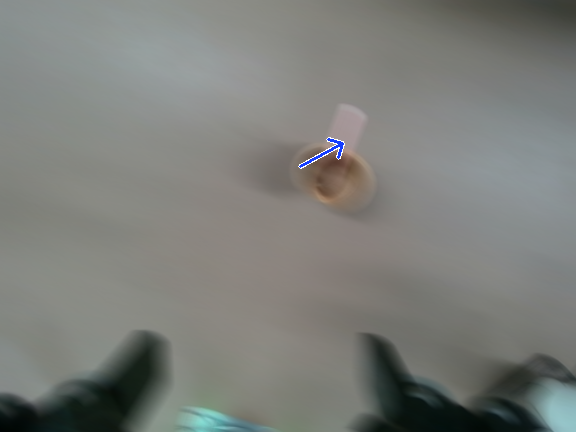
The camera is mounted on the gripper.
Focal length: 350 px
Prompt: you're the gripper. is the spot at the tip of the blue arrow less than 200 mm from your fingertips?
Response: no

